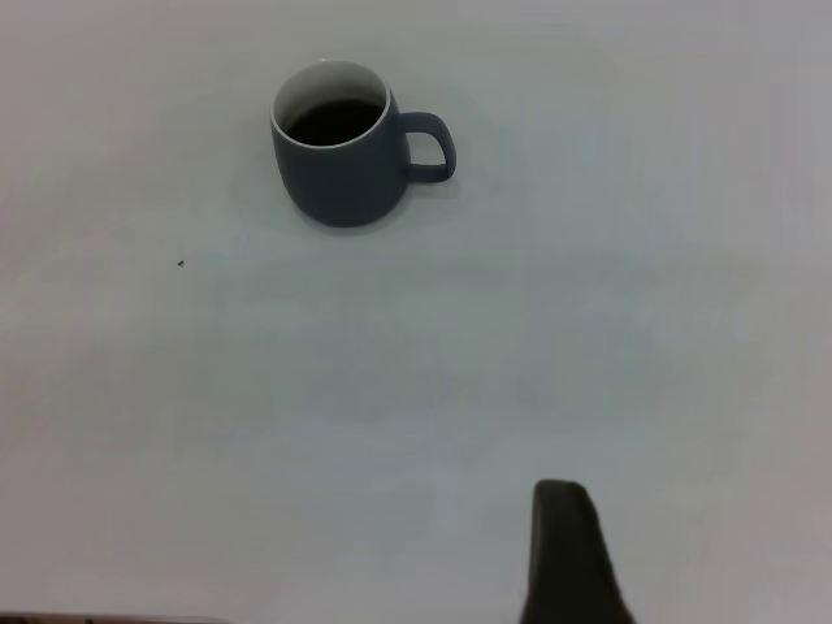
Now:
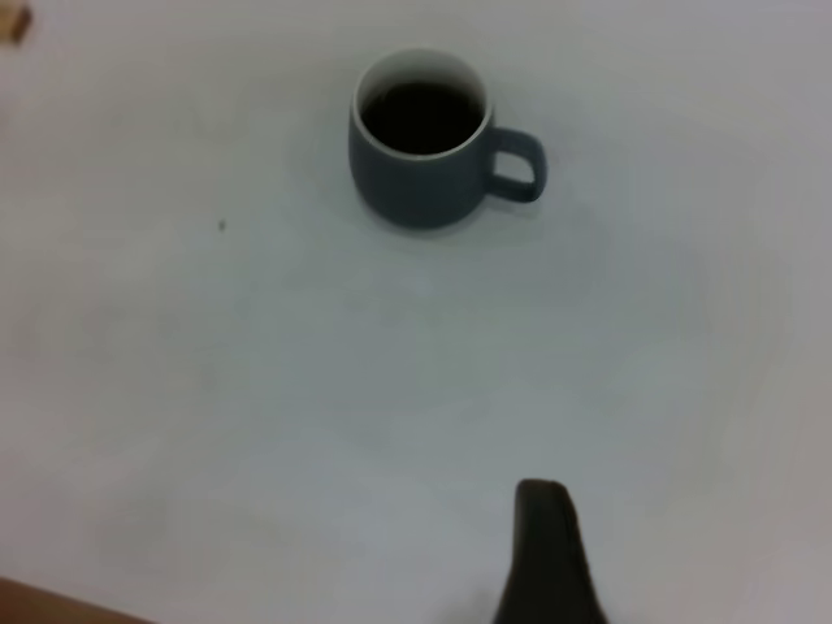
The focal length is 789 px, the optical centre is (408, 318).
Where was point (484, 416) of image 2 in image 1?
[445, 364]
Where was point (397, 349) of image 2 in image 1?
[355, 325]
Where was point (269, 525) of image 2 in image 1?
[266, 499]
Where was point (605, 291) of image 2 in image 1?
[530, 240]
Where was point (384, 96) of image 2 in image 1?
[300, 116]
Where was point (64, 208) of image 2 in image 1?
[30, 272]
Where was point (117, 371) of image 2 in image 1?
[100, 397]
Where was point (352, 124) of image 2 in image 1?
[274, 131]
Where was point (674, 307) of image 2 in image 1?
[593, 240]
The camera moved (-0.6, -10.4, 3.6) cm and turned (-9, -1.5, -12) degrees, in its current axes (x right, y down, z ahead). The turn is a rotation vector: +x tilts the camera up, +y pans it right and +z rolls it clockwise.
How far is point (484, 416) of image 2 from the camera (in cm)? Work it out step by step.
Match in image 1: (445, 364)
Lens distortion: small
Corrected for the turn = (445, 364) rotated by (9, 1.5, 12) degrees = (468, 250)
Parallax in y = 250 − 416 = -166 px
Pixels from centre = 250 − 318 = -68 px
Depth = (focal length × move down − pixels from centre × move ahead) ÷ parallax = (789 × (-10.4) − (-68) × 3.6) ÷ (-166) = (-8205.6 − (-244.8)) ÷ (-166) = -7960.8 ÷ (-166) = 48.0 cm
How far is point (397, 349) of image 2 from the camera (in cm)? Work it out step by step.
Match in image 1: (355, 325)
Lens distortion: small
Corrected for the turn = (355, 325) rotated by (9, 1.5, 12) degrees = (388, 192)
Parallax in y = 192 − 349 = -157 px
Pixels from centre = 192 − 318 = -126 px
Depth = (focal length × move down − pixels from centre × move ahead) ÷ parallax = (789 × (-10.4) − (-126) × 3.6) ÷ (-157) = (-8205.6 − (-453.6)) ÷ (-157) = -7752 ÷ (-157) = 49.4 cm
